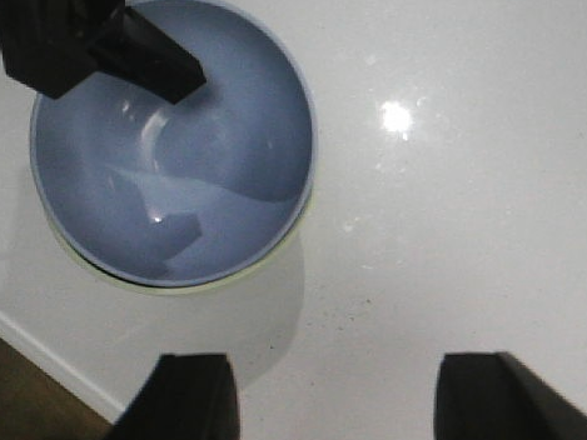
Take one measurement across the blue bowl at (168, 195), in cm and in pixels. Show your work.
True size ≈ 13.5 cm
Opposite edges: (76, 252), (280, 48)
Size in the image = sqrt((280 - 76)^2 + (252 - 48)^2) = 288 px
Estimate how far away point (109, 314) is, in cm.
33.6
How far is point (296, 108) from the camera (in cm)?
30.0
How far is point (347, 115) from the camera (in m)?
0.381
